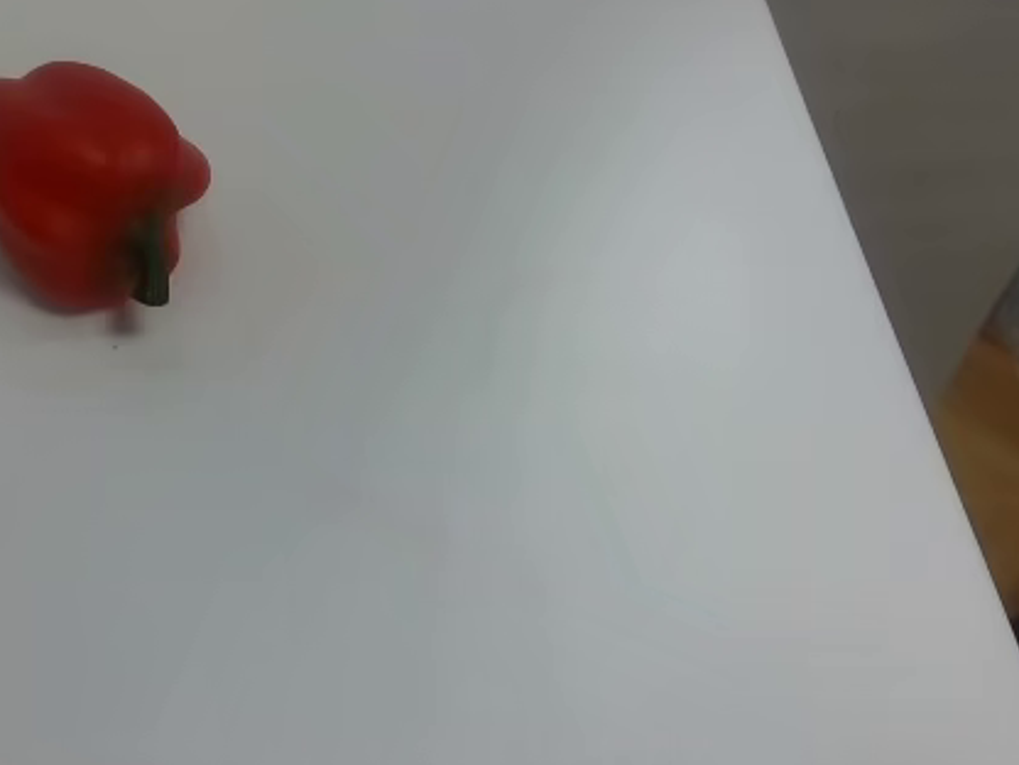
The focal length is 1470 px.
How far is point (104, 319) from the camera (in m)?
0.430
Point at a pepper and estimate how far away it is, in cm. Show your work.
Pixel: (84, 165)
Edge pixels: (63, 62), (124, 299)
Size in pixels = sqrt((124 - 63)**2 + (299 - 62)**2) = 245 px
True size ~ 7.2 cm
Distance from the camera = focal length * true size / size in pixels = 1470 * 7.2 / 245 = 43.2 cm
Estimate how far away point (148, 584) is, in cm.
37.7
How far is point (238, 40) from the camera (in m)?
0.507
